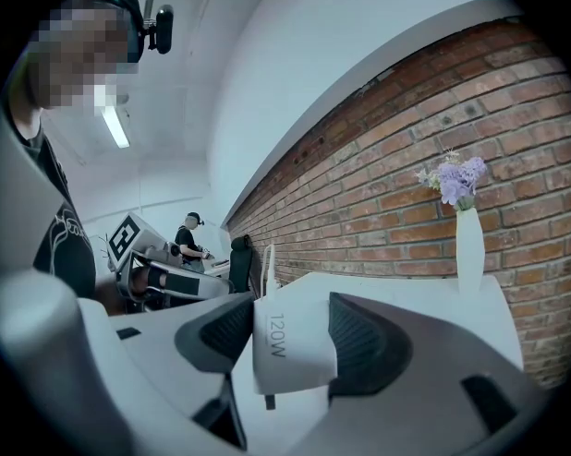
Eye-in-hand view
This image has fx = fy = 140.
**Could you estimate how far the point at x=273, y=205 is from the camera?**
103.0 cm

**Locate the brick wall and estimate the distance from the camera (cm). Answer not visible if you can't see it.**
x=381, y=175, 40.5 cm

